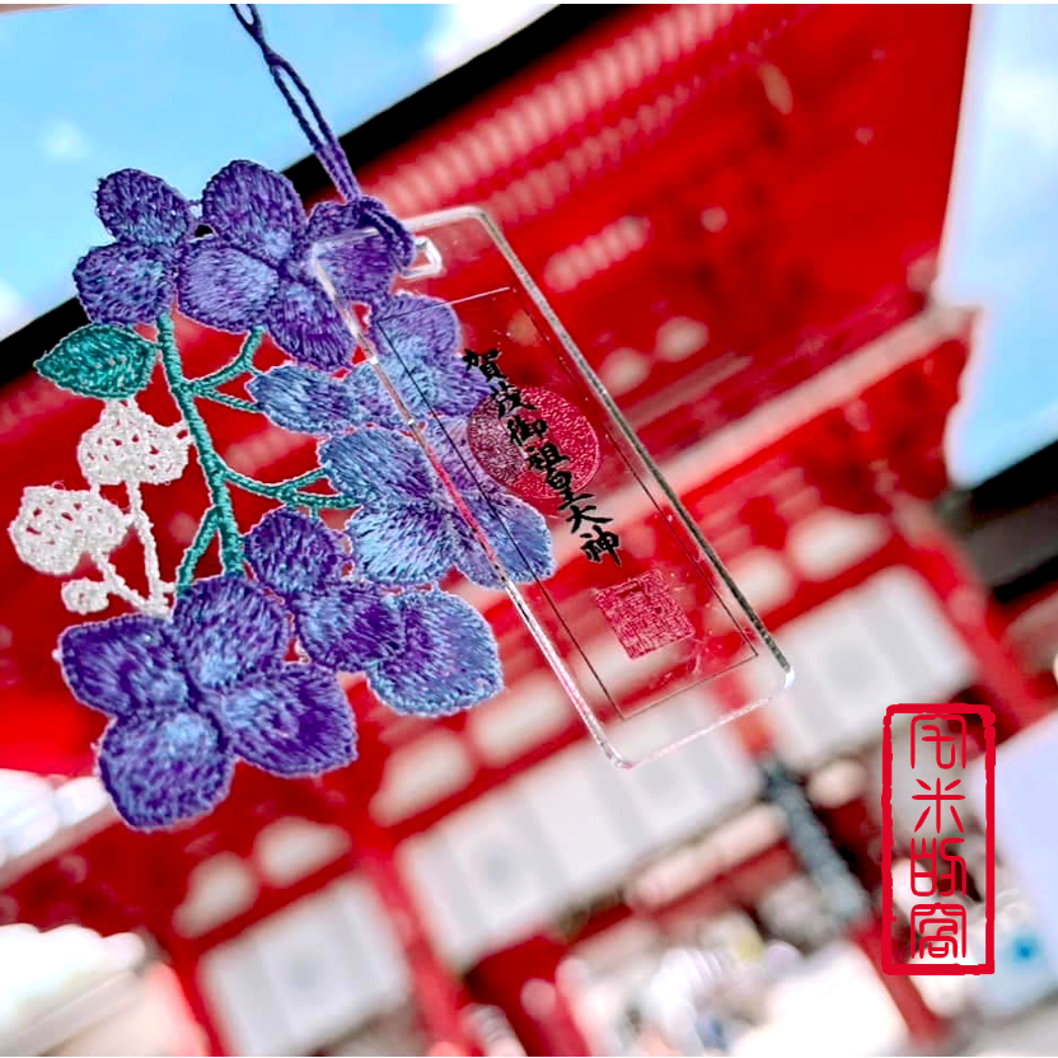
> Give an estimate of the overall length of the clear acrylic charm. [cm] Number only.
5.2
> Can you estimate how far the green embroidered stem at (204, 448) is from the clear acrylic charm at (585, 495) in cm? Number only.
3.6
> I'd like to know the width of the clear acrylic charm. [cm] Number only.
1.7
